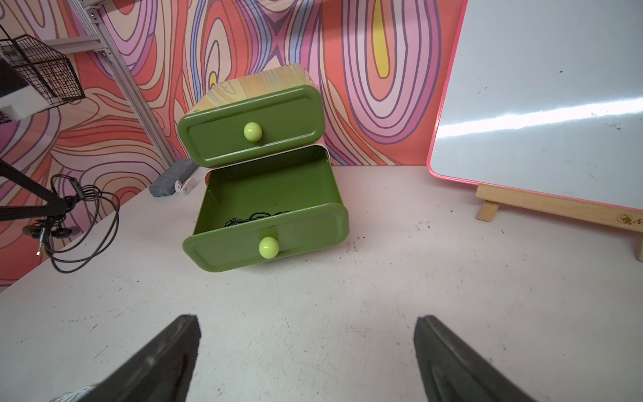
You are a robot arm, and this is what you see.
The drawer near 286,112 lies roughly 11 in from the fingertips.
